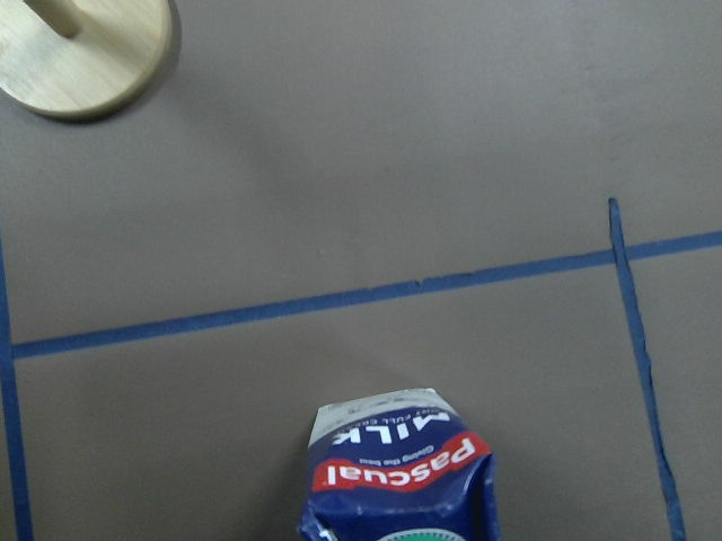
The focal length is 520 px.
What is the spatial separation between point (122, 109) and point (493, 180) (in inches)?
10.00

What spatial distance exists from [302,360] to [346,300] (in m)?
0.049

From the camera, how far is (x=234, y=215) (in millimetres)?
351

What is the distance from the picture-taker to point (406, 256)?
1.146 feet

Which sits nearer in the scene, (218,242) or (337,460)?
(337,460)

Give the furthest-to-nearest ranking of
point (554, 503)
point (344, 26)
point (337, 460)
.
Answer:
point (344, 26) → point (554, 503) → point (337, 460)

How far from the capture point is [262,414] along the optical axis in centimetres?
34.1

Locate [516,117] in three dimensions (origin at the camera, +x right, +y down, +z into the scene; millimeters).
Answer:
(103, -104, 350)

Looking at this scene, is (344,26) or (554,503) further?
(344,26)

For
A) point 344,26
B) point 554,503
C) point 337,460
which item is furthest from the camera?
point 344,26

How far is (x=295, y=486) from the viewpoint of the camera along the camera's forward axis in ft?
1.106

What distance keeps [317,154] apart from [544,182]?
152 mm

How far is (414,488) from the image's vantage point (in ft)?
0.587

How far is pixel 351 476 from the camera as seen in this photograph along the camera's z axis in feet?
0.625

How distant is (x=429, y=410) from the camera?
0.247 m

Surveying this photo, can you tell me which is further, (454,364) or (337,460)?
(454,364)

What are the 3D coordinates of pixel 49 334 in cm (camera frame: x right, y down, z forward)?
(-20.4, 4.0, 34.3)

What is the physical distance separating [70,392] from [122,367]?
3.7 cm

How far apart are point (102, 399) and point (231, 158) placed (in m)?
0.179

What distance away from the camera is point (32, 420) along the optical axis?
338 mm

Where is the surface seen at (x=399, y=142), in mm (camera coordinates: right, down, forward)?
(26, -88, 353)

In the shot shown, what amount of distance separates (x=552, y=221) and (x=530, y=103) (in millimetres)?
81

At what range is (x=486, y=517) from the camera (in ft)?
0.565
